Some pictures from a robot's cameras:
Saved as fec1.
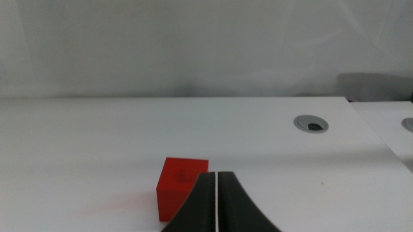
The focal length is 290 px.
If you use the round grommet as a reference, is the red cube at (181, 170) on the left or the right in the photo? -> left
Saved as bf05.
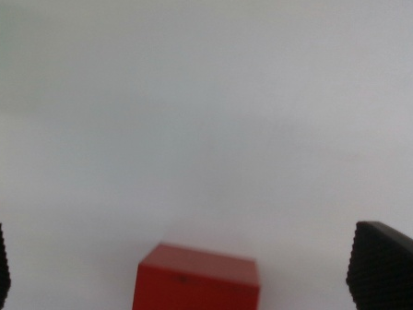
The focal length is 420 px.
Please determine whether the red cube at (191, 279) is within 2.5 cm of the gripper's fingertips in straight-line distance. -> no
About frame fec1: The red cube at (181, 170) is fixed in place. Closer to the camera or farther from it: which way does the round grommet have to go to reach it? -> closer
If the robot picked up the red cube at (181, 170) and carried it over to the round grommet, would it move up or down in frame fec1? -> up
